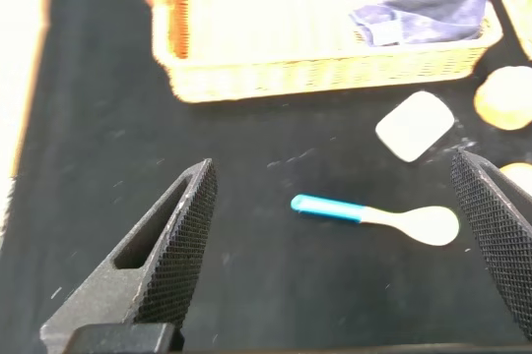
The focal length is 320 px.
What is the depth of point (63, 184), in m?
0.34
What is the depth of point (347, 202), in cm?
35.7
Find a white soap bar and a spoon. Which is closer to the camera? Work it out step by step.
White soap bar: at (411, 128), depth ~ 38.2 cm
Spoon: at (429, 222), depth ~ 34.7 cm
Depths: 34.7 < 38.2
Closer: spoon
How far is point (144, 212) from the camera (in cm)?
33.7
